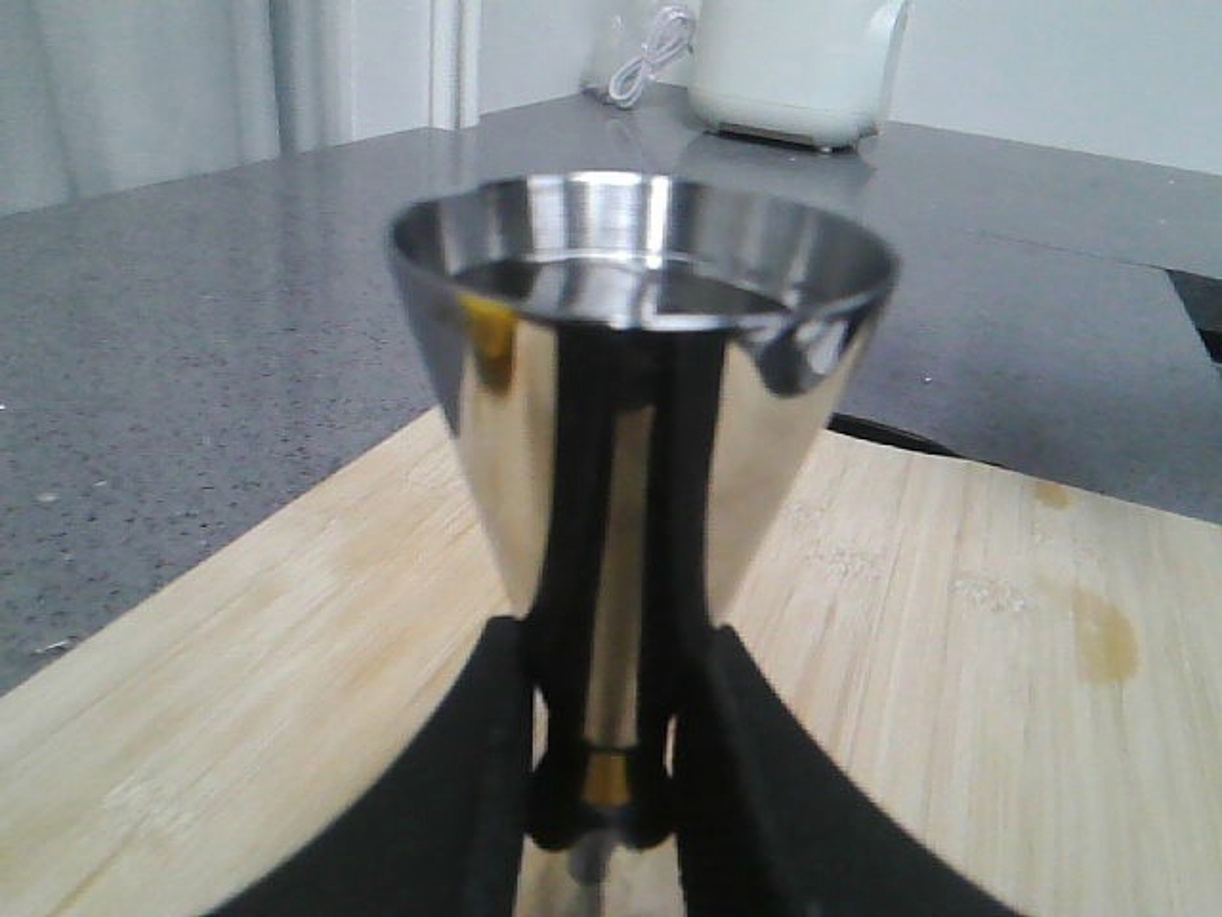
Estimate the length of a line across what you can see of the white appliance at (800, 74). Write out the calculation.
True size ≈ 19.8 cm
Edge pixels: (694, 74), (892, 74)
Apparent size = 892 - 694 = 198 px
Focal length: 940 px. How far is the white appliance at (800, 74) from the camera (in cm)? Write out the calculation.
Depth = focal length · true size / apparent size = 940 · 19.8 / 198 = 94.0 cm
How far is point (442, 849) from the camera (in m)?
0.067
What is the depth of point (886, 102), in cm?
96.7
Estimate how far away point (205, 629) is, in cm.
21.8
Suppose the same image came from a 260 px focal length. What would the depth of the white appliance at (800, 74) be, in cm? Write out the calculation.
Depth = focal length · true size / apparent size = 260 · 19.8 / 198 = 26.0 cm
